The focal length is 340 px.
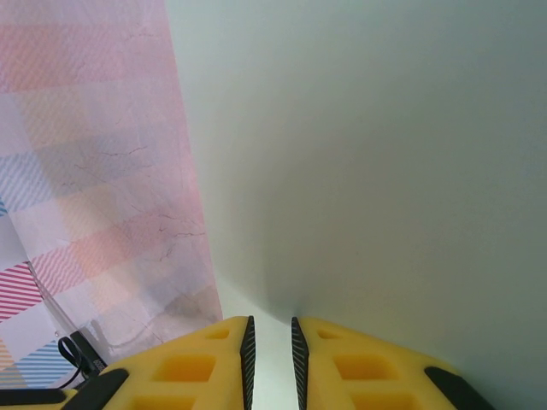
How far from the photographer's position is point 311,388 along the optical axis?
0.227ft

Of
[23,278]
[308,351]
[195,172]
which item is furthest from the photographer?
[23,278]

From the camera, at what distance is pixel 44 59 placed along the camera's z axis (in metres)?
0.15

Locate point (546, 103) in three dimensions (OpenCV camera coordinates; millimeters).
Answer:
(34, -13, 41)

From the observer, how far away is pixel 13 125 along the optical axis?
0.24 meters

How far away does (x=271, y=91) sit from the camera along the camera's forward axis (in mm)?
70

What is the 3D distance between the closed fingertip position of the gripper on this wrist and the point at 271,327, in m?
0.01

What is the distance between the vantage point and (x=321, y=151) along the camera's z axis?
2.64 inches

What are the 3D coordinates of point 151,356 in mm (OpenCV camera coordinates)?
(-24, 31, 68)

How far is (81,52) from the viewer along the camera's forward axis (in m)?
0.12

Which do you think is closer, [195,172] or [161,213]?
[195,172]

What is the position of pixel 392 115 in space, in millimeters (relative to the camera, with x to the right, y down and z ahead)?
(20, -15, 55)

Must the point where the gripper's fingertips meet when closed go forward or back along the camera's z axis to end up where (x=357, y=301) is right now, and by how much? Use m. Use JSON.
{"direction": "back", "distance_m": 0.017}

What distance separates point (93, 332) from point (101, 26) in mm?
338

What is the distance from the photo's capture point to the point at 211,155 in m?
0.09

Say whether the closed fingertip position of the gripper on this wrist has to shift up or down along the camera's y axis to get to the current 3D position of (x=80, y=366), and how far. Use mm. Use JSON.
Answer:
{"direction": "down", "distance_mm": 161}

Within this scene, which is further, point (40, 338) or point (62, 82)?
point (40, 338)

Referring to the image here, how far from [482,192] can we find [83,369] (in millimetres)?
483

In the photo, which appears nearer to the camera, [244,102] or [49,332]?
[244,102]

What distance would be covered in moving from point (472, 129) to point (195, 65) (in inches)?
2.52

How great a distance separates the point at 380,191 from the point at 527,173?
2.2 centimetres

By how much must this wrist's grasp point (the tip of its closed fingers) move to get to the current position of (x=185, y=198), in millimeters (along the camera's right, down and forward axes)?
(-30, -38, 19)

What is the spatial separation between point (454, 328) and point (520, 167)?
1.26 inches

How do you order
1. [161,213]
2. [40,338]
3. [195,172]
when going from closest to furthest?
1. [195,172]
2. [161,213]
3. [40,338]

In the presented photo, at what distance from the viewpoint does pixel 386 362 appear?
0.220 ft

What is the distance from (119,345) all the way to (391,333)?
0.908 ft

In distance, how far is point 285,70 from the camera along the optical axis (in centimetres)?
6.6
